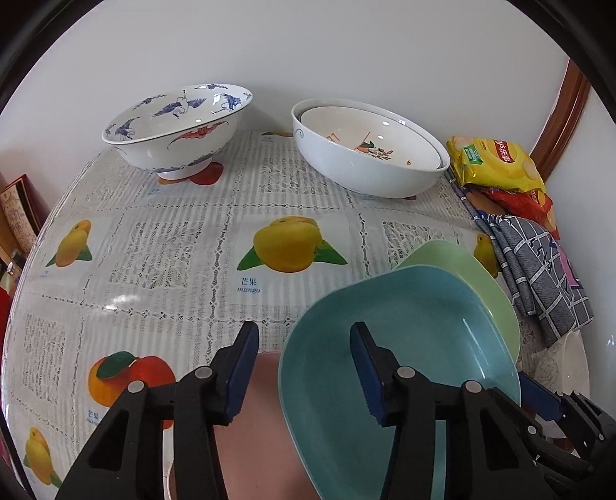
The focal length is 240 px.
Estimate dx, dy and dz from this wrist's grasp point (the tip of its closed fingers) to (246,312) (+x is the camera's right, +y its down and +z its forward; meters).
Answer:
(-0.040, -0.003, 0.033)

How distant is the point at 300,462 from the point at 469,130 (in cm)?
55.6

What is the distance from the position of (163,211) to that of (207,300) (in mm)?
116

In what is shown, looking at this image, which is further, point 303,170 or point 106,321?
point 303,170

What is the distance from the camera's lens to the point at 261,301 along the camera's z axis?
6.66 inches

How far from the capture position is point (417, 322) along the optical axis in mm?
131

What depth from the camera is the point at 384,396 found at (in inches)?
2.65

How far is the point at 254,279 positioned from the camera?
0.176 metres

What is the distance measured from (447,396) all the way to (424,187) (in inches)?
8.54

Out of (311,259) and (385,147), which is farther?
(385,147)

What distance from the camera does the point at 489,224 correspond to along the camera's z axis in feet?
0.813

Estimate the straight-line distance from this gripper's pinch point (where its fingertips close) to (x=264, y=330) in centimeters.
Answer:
4.0

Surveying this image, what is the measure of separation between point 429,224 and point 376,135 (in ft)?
0.534

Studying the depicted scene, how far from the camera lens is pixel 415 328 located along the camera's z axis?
0.130 meters

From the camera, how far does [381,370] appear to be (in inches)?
2.99

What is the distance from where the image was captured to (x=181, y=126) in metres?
0.254

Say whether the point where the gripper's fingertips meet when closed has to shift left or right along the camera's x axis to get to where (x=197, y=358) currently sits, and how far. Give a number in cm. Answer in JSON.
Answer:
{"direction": "left", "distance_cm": 7.2}

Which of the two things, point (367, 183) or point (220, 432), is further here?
point (367, 183)

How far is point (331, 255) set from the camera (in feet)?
0.645

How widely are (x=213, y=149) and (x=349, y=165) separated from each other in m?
0.137

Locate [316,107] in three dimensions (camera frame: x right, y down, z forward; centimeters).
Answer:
(1.6, -21.6, 26.6)

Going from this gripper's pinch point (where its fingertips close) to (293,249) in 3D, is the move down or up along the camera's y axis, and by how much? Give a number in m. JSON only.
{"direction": "up", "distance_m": 0.050}

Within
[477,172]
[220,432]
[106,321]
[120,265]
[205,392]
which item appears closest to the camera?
[205,392]

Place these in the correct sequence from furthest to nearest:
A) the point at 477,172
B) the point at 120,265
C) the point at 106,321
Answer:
the point at 477,172 > the point at 120,265 > the point at 106,321

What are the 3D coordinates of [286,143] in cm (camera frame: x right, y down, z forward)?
(-2.5, -17.7, 30.2)

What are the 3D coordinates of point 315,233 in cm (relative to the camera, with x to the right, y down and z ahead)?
(1.0, -3.0, 20.1)

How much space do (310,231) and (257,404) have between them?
0.141m
